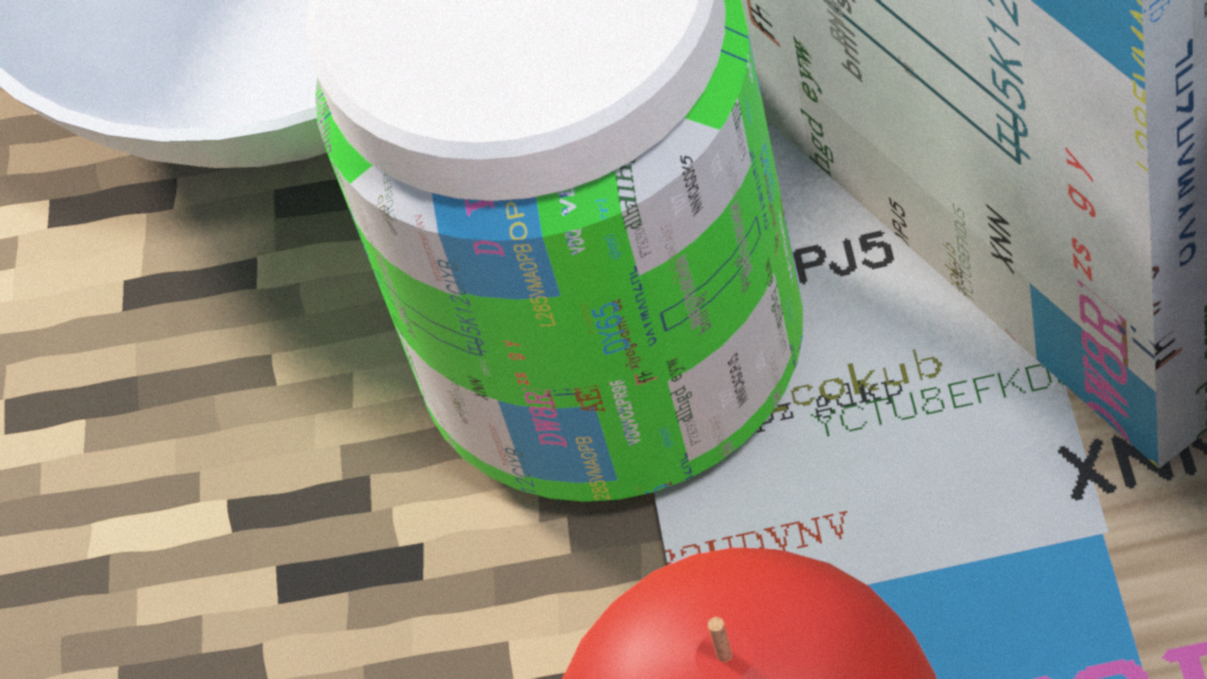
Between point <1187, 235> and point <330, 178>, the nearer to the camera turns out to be point <1187, 235>.
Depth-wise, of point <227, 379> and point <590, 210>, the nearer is point <590, 210>.
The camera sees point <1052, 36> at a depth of 480 millimeters.
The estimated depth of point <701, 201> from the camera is 509 millimeters.
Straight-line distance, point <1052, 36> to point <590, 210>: 81 millimeters.
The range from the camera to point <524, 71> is 492 millimeters.
